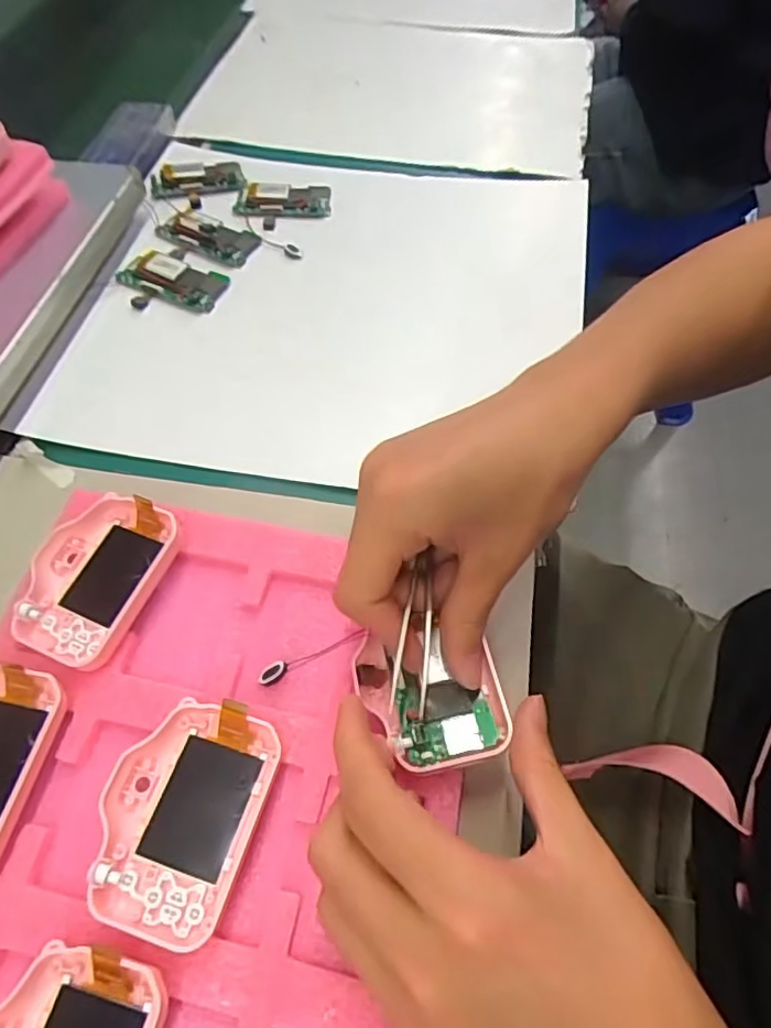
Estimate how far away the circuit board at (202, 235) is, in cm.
46.4
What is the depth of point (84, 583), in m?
0.30
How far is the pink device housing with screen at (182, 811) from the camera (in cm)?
25.6
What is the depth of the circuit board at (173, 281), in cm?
44.0
